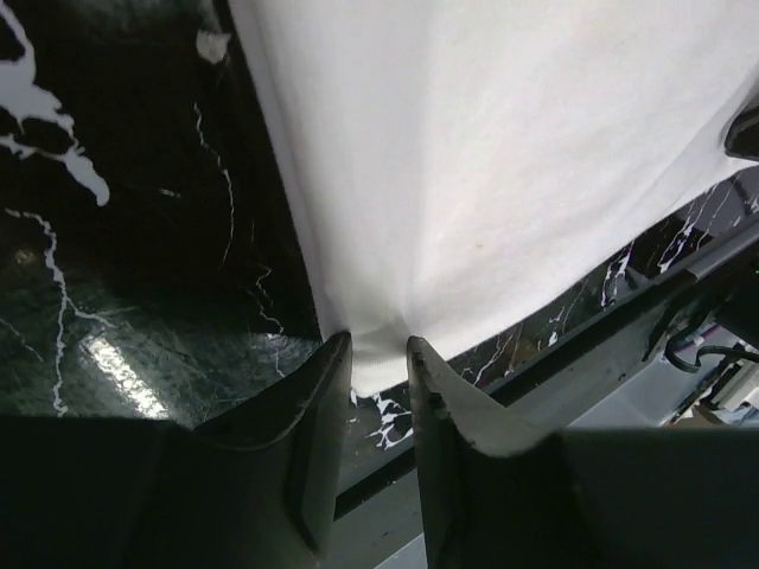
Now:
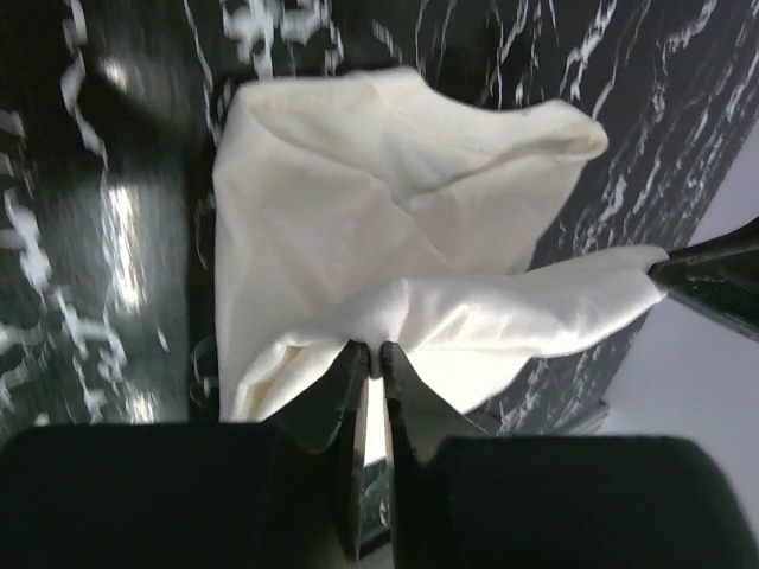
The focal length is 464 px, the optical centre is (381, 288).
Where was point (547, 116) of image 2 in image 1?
out of view
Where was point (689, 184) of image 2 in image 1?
out of view
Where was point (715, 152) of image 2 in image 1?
out of view
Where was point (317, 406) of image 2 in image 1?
on the gripper
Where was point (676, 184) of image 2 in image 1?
out of view
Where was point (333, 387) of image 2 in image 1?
on the gripper
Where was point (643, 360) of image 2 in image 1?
out of view
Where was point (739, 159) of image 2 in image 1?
out of view
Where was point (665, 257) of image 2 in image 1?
out of view
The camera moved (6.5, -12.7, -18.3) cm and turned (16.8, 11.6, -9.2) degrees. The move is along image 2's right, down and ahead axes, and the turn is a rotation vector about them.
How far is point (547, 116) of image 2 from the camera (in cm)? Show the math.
In image 1: out of view, so can't triangulate
Depth by eye ≈ 28.0 cm
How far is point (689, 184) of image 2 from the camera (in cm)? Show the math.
In image 1: out of view, so can't triangulate
Depth by eye ≈ 50.2 cm
